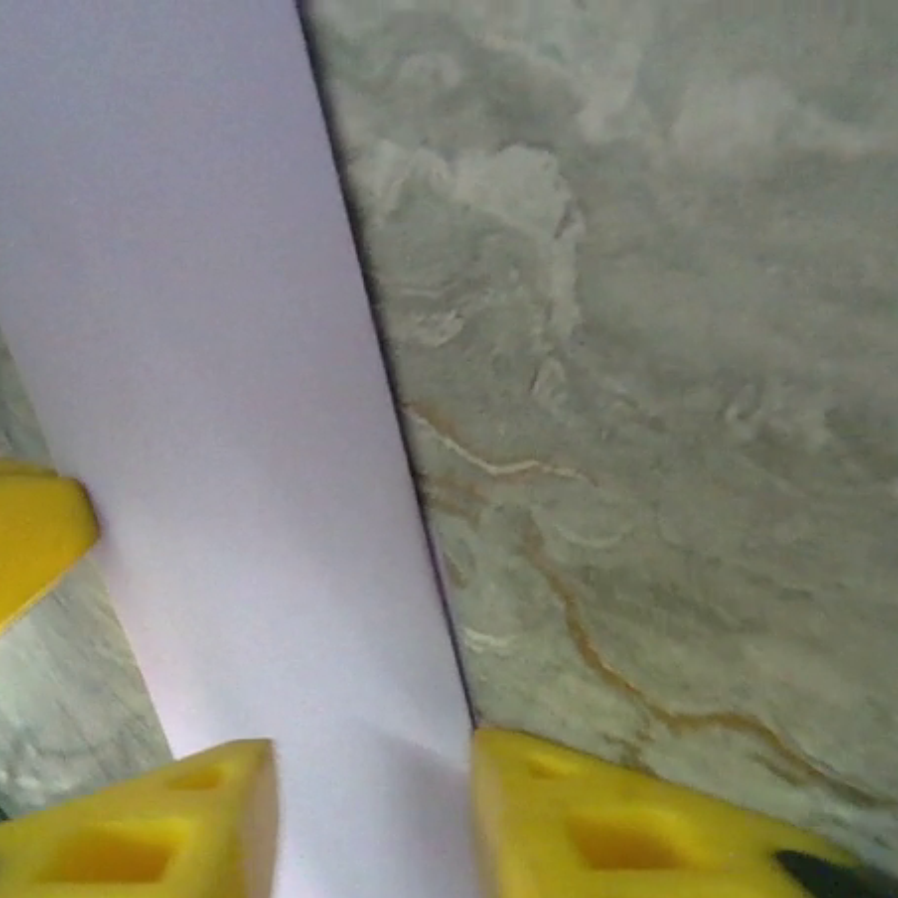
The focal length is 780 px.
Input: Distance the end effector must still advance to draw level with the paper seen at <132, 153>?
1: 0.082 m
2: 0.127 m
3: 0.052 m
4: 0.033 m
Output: 3
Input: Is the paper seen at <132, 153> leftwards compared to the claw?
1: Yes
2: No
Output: 1
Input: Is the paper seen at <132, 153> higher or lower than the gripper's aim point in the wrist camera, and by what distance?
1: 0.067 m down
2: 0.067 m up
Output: 2
